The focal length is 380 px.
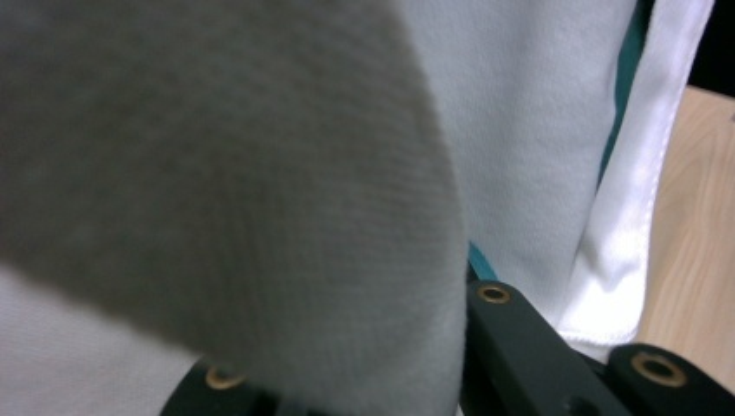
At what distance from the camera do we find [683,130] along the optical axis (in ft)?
1.076
